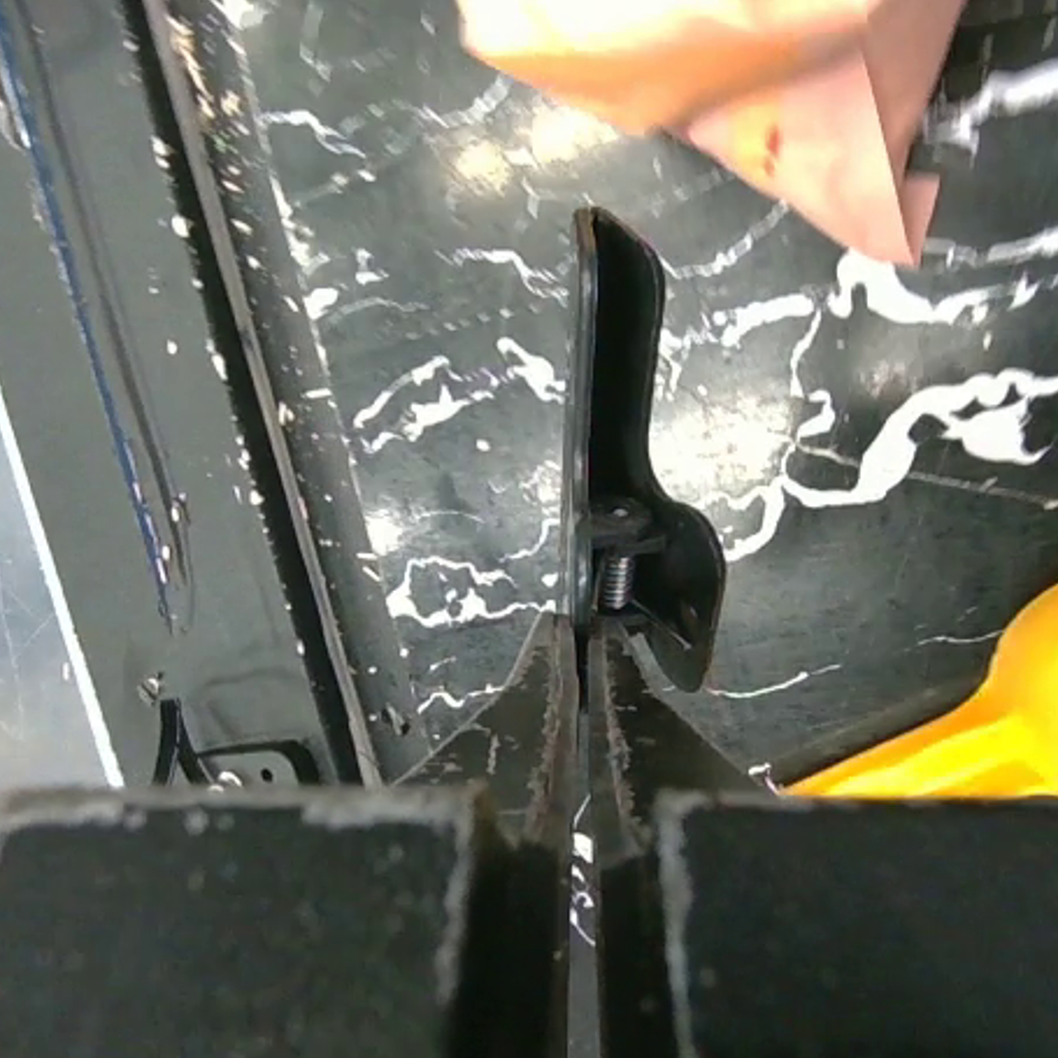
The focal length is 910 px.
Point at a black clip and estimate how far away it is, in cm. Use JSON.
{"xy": [642, 556], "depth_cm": 14.5}
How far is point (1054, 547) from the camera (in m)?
0.228
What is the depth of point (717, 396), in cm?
25.6
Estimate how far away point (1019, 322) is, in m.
0.222
